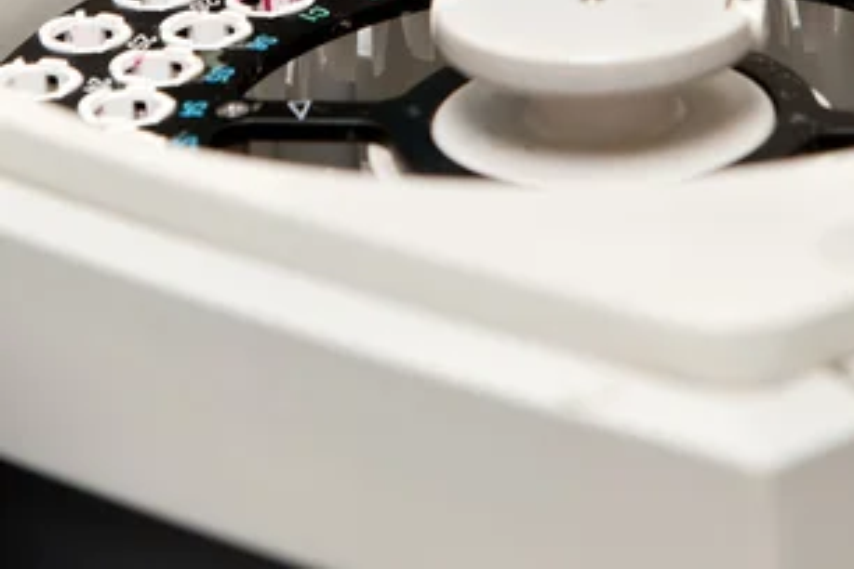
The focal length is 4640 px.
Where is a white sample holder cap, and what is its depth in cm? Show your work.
Position in the image: (601, 62)
Edge pixels: (456, 68), (754, 46)
Size in the image = sqrt((754 - 456)^2 + (68 - 46)^2) = 299 px
Real size: about 6.0 cm
Distance = focal length * real size / size in the image = 4640 * 6.0 / 299 = 93.1 cm
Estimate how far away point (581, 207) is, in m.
0.828
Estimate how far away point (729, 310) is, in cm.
79.8
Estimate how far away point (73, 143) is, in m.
0.857
